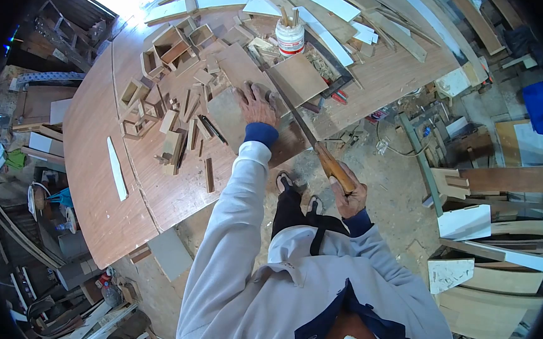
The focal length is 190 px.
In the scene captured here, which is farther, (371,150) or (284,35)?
(371,150)

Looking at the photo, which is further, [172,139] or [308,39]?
[172,139]

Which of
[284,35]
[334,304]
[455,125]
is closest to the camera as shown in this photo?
[334,304]

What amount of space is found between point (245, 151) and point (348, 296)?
35.1 cm

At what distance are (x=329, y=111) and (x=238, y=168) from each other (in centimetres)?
30.8

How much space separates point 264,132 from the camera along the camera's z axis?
459mm

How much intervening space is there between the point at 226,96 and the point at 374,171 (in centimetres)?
113.9

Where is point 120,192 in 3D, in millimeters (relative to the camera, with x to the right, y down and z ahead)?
(-640, 88, 630)

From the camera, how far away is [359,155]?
1.244 metres

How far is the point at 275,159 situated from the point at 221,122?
190 millimetres

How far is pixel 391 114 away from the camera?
46.81 inches

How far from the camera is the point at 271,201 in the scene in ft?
4.261

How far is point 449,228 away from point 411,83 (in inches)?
59.88

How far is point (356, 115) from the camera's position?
0.509 metres

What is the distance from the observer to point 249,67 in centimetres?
50.8

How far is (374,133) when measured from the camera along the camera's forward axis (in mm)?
1213

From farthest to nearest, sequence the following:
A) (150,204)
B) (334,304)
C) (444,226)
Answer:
(444,226), (150,204), (334,304)

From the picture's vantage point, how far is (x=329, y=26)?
47.1cm

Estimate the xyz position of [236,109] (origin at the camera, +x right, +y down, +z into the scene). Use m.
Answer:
(-0.099, -0.170, 0.519)

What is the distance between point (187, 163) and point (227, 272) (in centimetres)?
43.9

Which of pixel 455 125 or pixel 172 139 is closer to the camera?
pixel 172 139

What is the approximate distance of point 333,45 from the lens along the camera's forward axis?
47.3 cm

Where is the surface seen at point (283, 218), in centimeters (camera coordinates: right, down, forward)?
(5.0, 20.0, 77.9)
